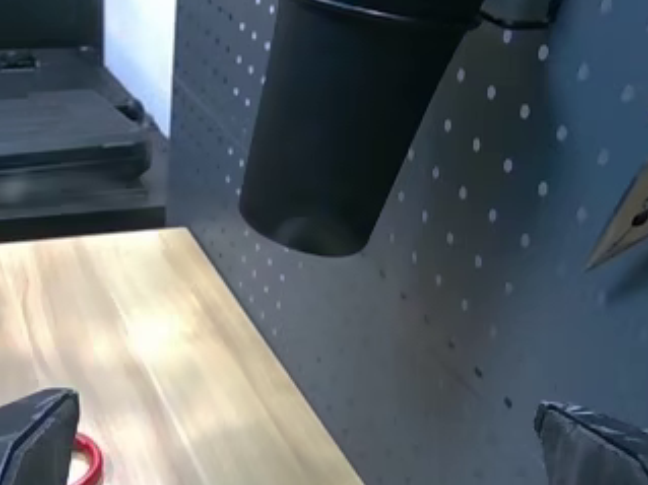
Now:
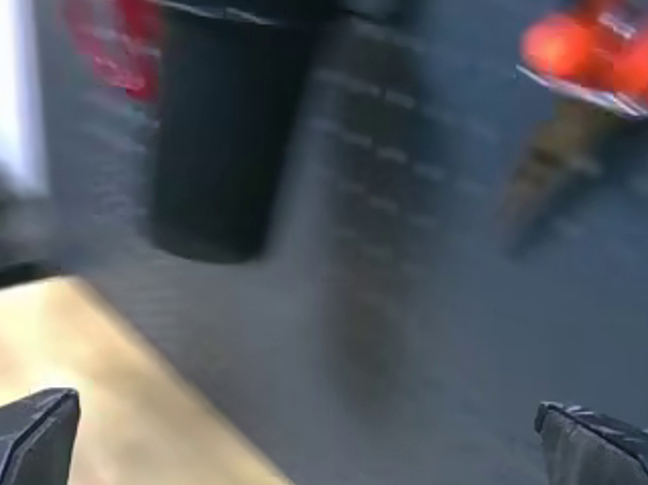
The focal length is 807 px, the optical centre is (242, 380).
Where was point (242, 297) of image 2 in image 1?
[339, 281]
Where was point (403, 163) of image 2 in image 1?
[516, 176]
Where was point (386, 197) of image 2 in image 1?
[494, 208]
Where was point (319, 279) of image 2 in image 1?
[415, 277]
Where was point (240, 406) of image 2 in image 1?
[320, 387]
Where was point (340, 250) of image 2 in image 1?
[440, 252]
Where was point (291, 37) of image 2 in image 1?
[416, 37]
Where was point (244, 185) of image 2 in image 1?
[348, 178]
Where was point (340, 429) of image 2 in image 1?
[411, 428]
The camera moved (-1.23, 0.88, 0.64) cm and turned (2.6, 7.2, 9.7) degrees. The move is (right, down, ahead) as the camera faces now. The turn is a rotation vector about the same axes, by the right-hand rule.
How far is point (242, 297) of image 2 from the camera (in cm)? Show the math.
In image 1: (339, 281)
Lens distortion: small
Corrected for the turn = (339, 281) rotated by (-2.6, -7.2, -9.7) degrees = (223, 312)
Shift in x = 223 - 242 = -19 px
Pixels from centre = 223 - 242 = -19 px
Depth = (focal length * move right - pixels from centre * move ahead) / shift = (807 * (-1.23) - (-19) * 0.64) / (-19) = (-992.61 - (-12.16)) / (-19) = -980.45 / (-19) = 51.6 cm
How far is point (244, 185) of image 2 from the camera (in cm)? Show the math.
In image 1: (348, 178)
Lens distortion: small
Corrected for the turn = (348, 178) rotated by (-2.6, -7.2, -9.7) degrees = (214, 211)
Shift in x = 214 - 244 = -30 px
Pixels from centre = 214 - 242 = -28 px
Depth = (focal length * move right - pixels from centre * move ahead) / shift = (807 * (-1.23) - (-28) * 0.64) / (-30) = (-992.61 - (-17.92)) / (-30) = -974.69 / (-30) = 32.5 cm
